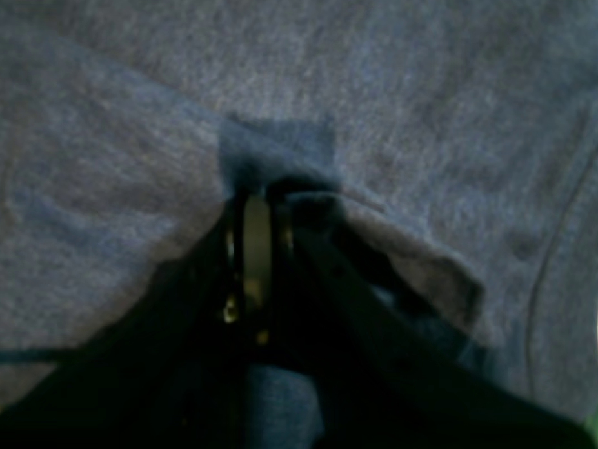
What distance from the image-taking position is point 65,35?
96mm

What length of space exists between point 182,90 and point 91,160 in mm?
34

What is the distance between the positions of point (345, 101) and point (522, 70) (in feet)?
0.237

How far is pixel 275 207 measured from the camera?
3.94 inches

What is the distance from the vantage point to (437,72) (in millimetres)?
128

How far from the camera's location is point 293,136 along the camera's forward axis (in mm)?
107

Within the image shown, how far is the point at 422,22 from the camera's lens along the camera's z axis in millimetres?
123

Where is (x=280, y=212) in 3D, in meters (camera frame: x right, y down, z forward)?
(-0.005, -0.003, 0.098)

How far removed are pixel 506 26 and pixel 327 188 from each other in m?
0.091

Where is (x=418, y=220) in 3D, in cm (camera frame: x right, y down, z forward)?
(3.8, -0.1, 11.8)

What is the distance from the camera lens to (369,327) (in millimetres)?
65

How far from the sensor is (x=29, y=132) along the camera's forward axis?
0.086 m

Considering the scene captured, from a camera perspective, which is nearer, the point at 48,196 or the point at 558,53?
the point at 48,196

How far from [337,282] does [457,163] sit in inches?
2.82

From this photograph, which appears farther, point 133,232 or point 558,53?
point 558,53

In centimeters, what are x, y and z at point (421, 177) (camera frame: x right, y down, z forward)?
(3.9, -1.5, 11.9)

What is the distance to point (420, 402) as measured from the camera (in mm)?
51

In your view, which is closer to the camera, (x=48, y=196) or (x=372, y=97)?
(x=48, y=196)

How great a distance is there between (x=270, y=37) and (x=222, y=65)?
0.018m

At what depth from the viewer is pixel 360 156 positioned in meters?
0.113
